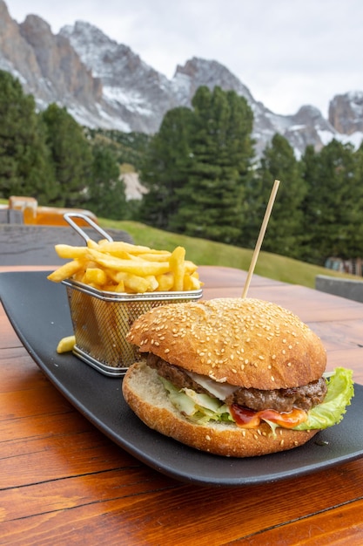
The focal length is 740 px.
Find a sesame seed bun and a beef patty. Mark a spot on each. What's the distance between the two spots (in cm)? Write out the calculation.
Sesame seed bun: pixel (234, 342), depth ≈ 43.4 cm
Beef patty: pixel (247, 394), depth ≈ 42.6 cm
Gap across the image ≈ 3.0 cm
Depth gap = 43.4 − 42.6 = 0.8 cm
Straight-line distance = √(gap across the image² + depth gap²) = √(3.0² + 0.8²) = 3.1 cm
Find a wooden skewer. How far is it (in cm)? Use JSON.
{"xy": [260, 236], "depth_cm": 49.9}
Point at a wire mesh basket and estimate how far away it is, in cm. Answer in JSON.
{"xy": [110, 319], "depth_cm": 53.4}
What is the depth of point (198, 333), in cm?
44.1
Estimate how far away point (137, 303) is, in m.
0.539
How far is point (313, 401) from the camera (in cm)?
44.1
